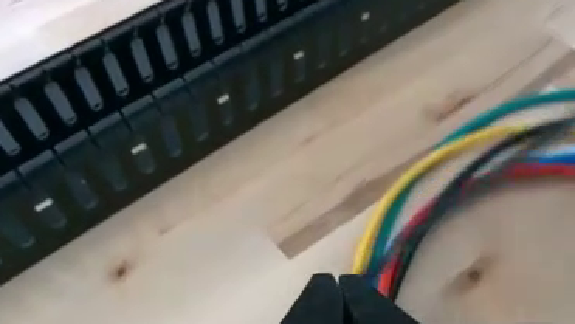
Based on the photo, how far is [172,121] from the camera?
21.5 centimetres

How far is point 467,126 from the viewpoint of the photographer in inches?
9.70

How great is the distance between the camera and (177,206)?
224mm

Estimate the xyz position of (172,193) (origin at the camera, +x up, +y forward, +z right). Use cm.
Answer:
(-1.4, 22.9, -5.2)

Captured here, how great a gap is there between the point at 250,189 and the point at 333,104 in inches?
2.60

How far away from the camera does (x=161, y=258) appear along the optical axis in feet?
0.683

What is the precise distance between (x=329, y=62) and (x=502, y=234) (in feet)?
0.388

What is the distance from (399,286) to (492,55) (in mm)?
151

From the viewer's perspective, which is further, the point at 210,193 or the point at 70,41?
the point at 70,41

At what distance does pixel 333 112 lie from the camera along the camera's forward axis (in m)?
0.256

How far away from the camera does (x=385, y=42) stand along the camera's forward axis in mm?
282

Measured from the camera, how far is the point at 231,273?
20.2 centimetres

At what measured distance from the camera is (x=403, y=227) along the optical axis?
0.696ft

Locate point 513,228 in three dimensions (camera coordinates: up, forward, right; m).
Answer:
(-0.028, 0.209, 0.096)

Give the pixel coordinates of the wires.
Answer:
[392, 244]

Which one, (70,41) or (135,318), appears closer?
(135,318)

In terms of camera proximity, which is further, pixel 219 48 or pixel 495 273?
pixel 219 48

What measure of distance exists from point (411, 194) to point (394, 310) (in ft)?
0.478
